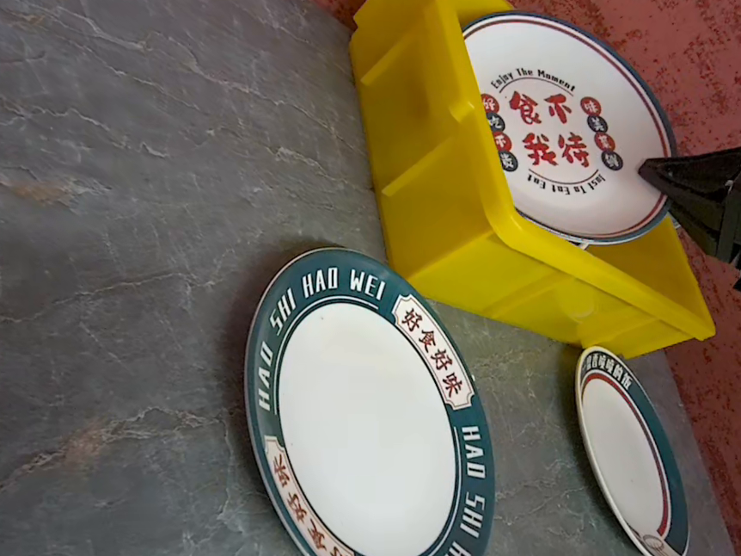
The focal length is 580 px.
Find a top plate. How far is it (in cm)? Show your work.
Location: (574, 115)
Opposite edges: (545, 16), (616, 243)
Size in pixels = √((616 − 545)² + (243 − 16)²) = 238 px
Real size ≈ 18.0 cm
Depth = focal length × real size ÷ size in pixels = 580 × 18.0 ÷ 238 = 43.9 cm
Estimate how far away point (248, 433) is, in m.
0.270
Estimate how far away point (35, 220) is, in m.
0.240
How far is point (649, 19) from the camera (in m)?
0.563
